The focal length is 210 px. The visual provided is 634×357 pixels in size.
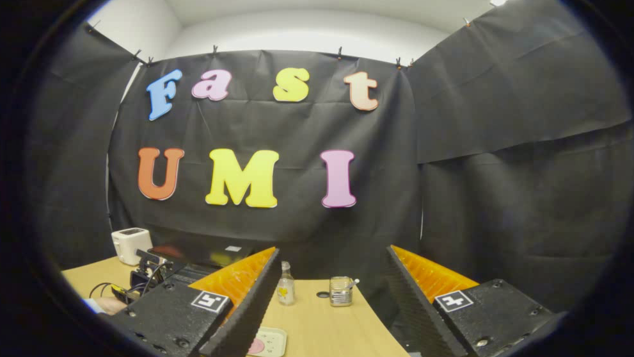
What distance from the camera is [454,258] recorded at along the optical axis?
2.127ft

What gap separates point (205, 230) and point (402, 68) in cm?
160.0

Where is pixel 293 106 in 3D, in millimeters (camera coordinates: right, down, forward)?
(-125, -424, 1016)

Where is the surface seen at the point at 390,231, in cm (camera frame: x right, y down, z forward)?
(35.8, 30.1, 94.0)

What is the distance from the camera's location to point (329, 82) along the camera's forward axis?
3.499 ft

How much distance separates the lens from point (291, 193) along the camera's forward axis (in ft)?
3.145

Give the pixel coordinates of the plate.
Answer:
[268, 343]

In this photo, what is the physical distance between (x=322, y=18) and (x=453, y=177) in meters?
2.128

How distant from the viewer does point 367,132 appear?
100.0 cm

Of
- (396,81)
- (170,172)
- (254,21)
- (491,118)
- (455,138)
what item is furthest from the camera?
(254,21)

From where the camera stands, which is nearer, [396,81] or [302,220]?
[302,220]

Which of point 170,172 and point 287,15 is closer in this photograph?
point 170,172

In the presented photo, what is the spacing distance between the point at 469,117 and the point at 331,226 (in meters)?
0.827

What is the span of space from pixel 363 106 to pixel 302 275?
104.1 centimetres

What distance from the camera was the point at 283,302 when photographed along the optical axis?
22.10 inches

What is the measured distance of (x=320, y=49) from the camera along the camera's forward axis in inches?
43.91

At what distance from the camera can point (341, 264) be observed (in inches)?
36.61

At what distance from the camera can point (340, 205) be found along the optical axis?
3.126 ft
